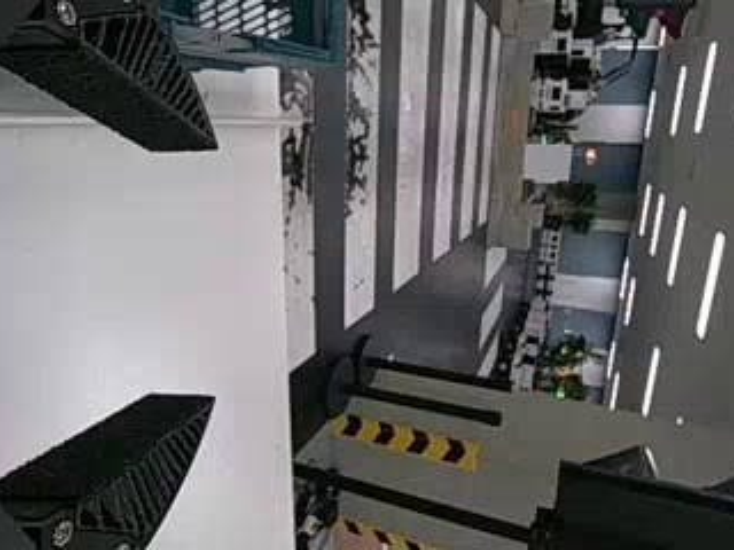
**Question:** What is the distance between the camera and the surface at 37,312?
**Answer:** 15.3 in

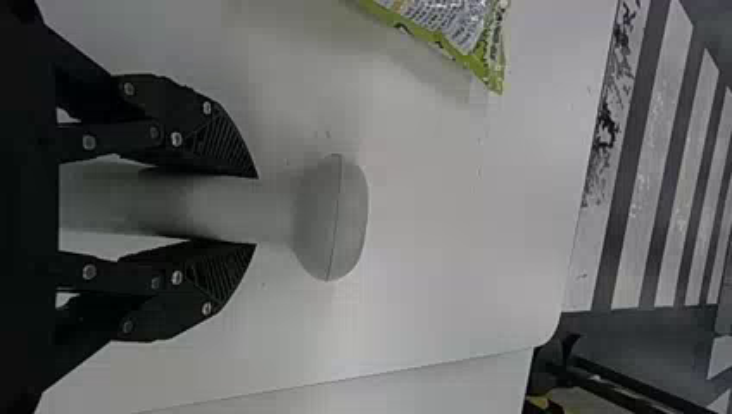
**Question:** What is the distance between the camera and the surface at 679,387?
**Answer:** 156.9 in

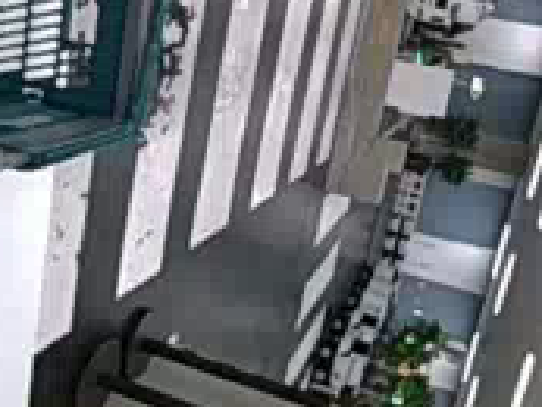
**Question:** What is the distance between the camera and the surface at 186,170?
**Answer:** 121.2 in

